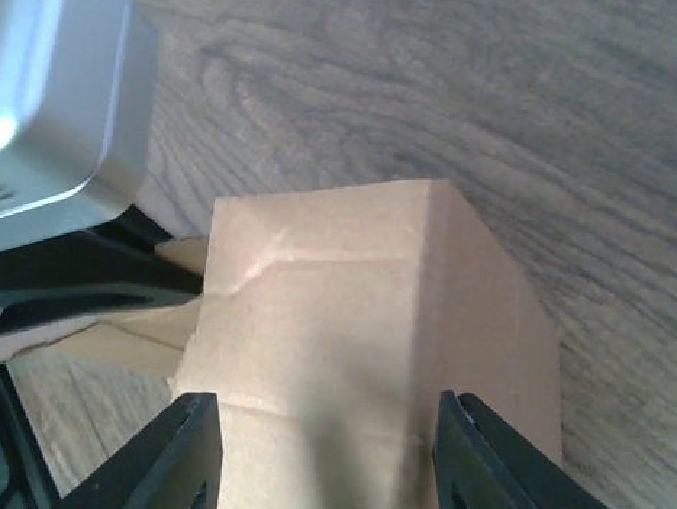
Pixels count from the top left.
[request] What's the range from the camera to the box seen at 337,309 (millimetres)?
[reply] About 117mm.
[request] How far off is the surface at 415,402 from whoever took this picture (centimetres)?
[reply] About 10.4cm.
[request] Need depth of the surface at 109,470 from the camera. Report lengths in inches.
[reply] About 2.6in.
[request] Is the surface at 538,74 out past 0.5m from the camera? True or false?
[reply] False.
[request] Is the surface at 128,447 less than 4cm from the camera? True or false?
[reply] False.
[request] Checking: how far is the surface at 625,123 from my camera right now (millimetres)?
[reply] About 269mm.
